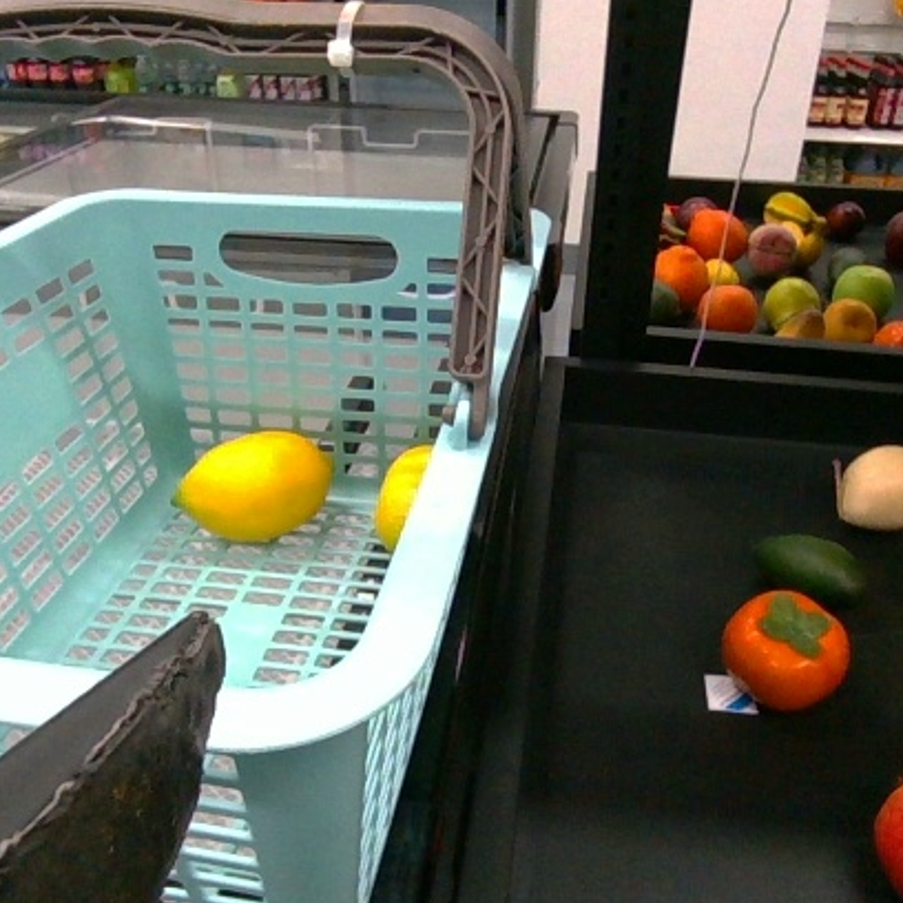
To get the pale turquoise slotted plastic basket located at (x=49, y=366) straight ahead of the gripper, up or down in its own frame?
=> It's down in the gripper's frame.
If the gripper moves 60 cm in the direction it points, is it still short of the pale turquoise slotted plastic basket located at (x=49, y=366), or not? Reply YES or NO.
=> NO
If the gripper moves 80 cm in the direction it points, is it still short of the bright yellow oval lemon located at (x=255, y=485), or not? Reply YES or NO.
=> NO
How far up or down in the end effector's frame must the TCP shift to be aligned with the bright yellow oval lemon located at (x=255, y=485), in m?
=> Shift 0.189 m down.
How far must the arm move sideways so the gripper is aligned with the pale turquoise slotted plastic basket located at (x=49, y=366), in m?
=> About 0.243 m to the left.
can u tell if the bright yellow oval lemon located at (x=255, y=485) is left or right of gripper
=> Should be left.
